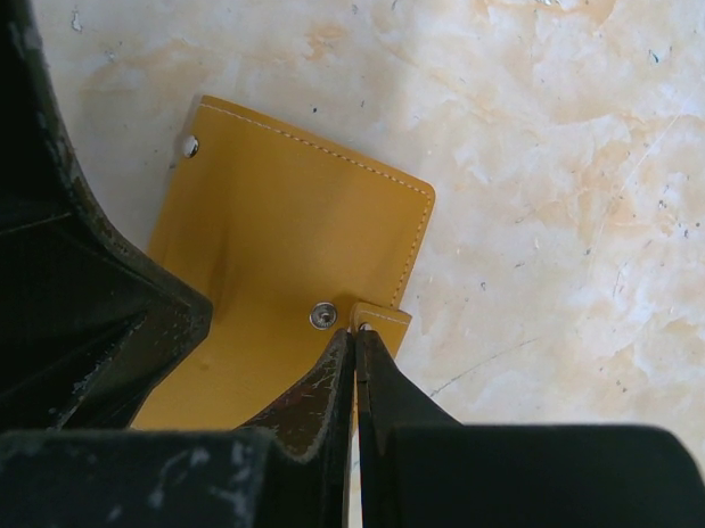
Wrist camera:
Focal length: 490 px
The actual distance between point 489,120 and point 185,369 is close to 138 mm.
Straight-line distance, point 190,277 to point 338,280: 46 mm.
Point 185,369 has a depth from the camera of 156 mm.
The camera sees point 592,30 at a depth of 189 mm.
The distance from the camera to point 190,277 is 152 mm.
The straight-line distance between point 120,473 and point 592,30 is 218 mm.
